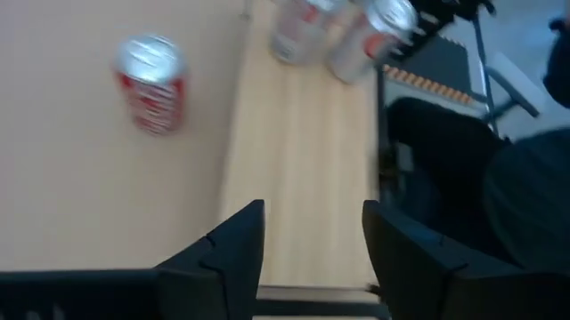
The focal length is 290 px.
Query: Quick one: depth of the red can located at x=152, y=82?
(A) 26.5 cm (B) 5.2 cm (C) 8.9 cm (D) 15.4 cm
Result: A
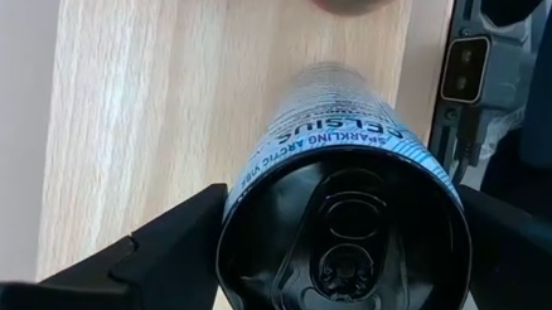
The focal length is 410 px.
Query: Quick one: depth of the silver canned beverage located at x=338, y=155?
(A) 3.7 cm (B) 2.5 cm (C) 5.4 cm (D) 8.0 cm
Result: D
